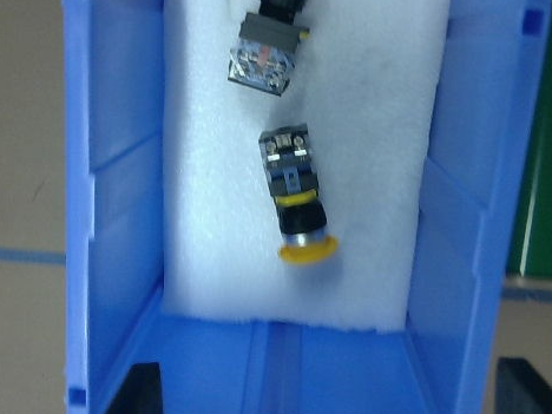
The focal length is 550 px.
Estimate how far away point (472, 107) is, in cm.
27.2
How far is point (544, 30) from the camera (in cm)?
22.4
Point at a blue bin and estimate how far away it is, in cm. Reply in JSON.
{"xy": [258, 389], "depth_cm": 30.7}
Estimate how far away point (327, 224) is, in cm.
35.5
